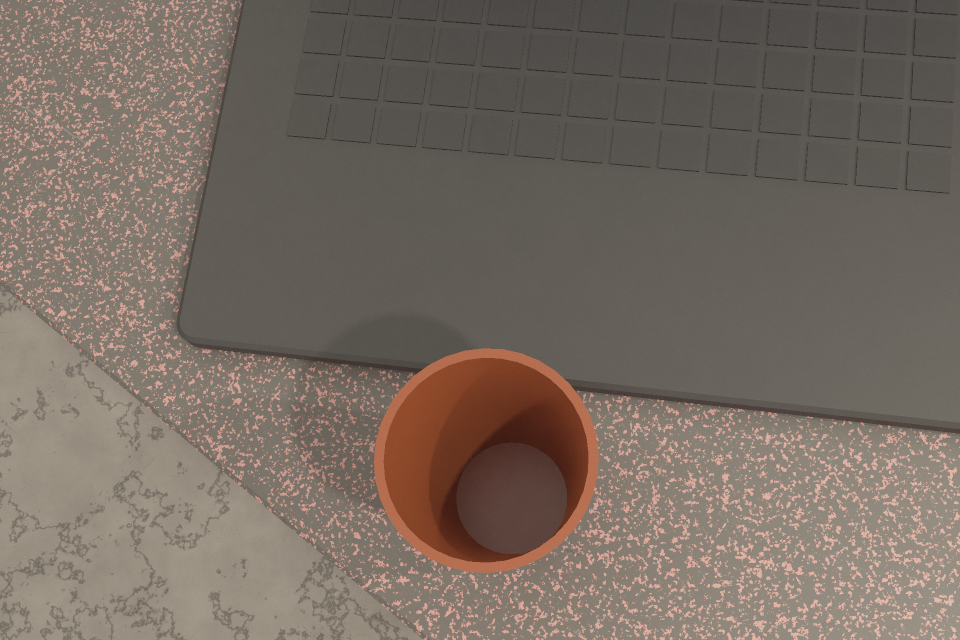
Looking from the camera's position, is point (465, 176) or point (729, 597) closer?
point (729, 597)

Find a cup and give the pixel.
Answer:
[486,460]

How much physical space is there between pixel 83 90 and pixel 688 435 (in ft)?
0.98

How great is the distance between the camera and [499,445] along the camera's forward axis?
477 mm

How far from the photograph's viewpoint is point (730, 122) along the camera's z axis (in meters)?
0.49

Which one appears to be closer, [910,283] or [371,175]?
[910,283]

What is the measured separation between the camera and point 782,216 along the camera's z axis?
480 millimetres

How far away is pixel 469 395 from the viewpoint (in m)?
0.42

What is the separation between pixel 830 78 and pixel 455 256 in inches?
6.48

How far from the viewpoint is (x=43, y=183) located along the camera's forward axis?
20.95 inches

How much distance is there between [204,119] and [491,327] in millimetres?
160

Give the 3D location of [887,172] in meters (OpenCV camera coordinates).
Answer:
(0.157, -0.057, 0.479)

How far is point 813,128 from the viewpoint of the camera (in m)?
0.49

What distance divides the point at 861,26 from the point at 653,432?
0.603 ft

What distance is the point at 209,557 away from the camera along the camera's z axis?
120.6 cm

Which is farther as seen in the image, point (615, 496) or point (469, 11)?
point (469, 11)

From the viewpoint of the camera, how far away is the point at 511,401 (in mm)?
427

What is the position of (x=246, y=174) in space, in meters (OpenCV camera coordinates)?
(-0.096, -0.060, 0.510)
